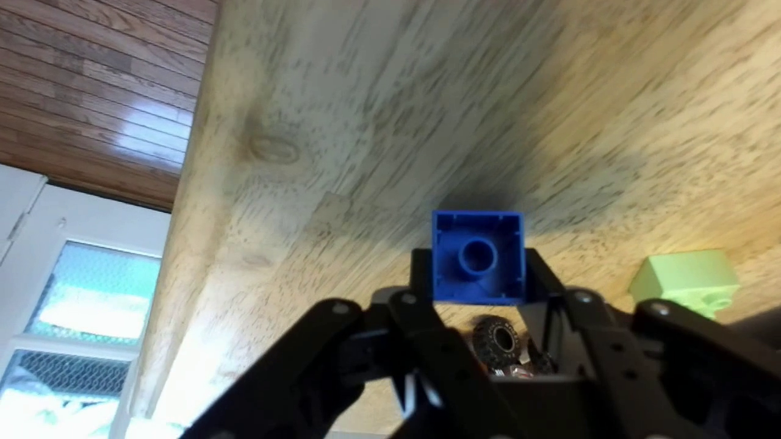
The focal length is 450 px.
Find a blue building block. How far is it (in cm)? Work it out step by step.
Position in the image: (478, 267)
Edge pixels: (478, 211), (478, 304)
Size in the image = 304 - 211 = 93 px
Real size ≈ 3.2 cm
Depth = focal length × real size / size in the image = 450 × 3.2 / 93 = 15.5 cm
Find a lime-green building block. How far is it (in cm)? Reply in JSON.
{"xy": [690, 278], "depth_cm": 19.7}
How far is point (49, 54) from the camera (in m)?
1.144
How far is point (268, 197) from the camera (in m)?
0.161
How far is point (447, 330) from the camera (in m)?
0.103
